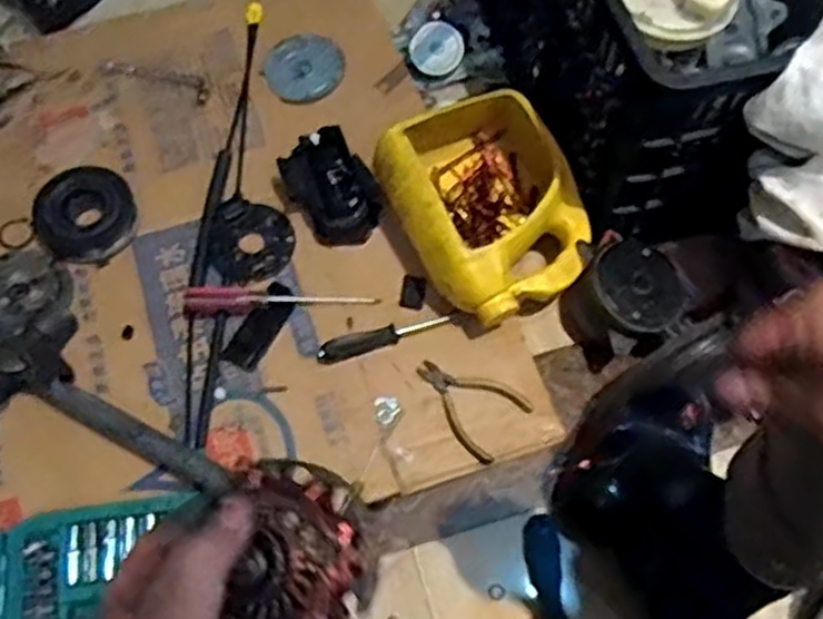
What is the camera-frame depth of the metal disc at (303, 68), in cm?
102.1
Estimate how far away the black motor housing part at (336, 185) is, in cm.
90.7
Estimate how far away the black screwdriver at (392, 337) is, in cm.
85.2
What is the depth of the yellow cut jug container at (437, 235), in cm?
86.9
